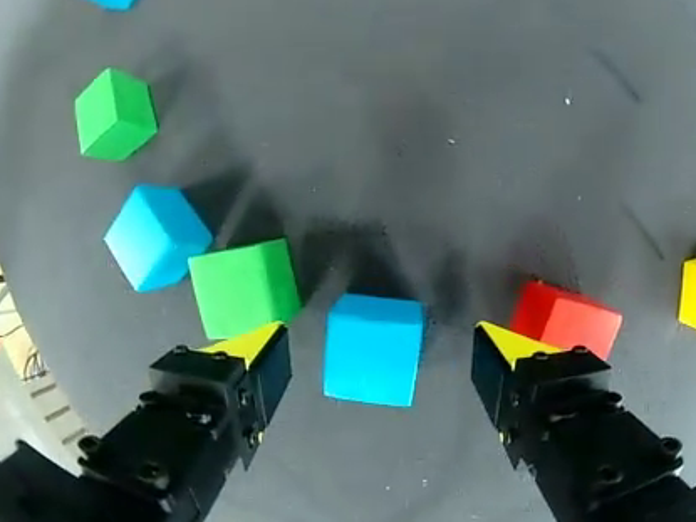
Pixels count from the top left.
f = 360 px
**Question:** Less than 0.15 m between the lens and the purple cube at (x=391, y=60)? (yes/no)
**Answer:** not in this picture

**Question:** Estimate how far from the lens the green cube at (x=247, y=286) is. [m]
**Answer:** 0.114 m

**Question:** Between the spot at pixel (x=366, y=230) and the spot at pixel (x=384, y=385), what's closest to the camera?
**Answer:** the spot at pixel (x=384, y=385)

